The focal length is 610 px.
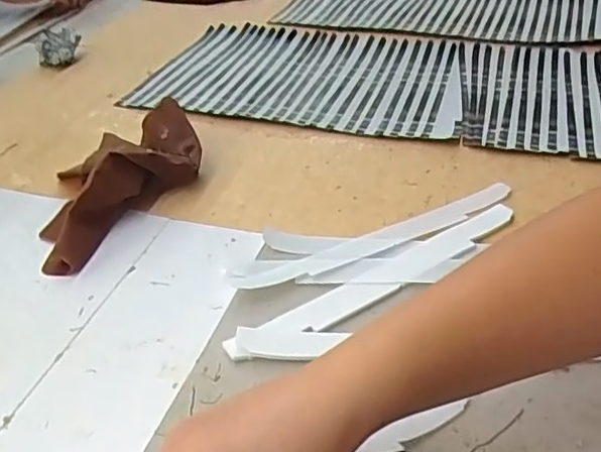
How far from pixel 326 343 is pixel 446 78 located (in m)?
0.433

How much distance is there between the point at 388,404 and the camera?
10.28 inches

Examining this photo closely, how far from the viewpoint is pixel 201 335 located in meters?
0.412

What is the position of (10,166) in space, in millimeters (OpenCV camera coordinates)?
(-280, -57, 587)

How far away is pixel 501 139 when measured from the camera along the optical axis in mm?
598

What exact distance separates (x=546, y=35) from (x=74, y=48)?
24.08 inches

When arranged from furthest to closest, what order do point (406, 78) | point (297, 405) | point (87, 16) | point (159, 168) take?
point (87, 16), point (406, 78), point (159, 168), point (297, 405)

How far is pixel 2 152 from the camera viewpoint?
60.6 cm

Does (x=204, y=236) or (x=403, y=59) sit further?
(x=403, y=59)

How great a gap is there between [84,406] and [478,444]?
0.758 ft

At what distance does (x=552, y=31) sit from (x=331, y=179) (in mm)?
447

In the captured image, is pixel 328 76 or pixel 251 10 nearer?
pixel 328 76

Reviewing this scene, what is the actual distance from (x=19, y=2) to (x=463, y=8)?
66.5 centimetres

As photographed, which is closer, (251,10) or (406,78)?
(406,78)

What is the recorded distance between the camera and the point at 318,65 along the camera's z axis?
752mm

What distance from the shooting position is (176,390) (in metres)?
0.376

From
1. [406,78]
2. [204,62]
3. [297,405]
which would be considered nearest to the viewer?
[297,405]

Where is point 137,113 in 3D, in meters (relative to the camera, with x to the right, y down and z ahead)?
(-0.179, -0.124, 0.668)

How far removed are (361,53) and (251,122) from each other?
219 mm

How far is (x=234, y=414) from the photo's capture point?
0.263m

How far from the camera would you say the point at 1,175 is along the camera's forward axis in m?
0.578

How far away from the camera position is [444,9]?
90.8 cm

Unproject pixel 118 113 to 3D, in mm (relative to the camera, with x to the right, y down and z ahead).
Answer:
(-202, -125, 675)
